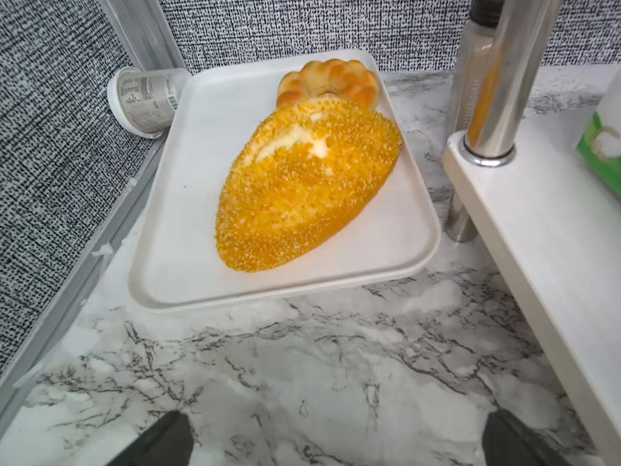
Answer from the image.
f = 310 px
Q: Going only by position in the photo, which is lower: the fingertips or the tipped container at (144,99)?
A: The fingertips.
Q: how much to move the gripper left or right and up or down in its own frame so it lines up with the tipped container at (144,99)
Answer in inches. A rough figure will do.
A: Left 8 inches; up 3 inches.
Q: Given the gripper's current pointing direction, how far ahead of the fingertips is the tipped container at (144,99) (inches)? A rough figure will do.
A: Approx. 12 inches.
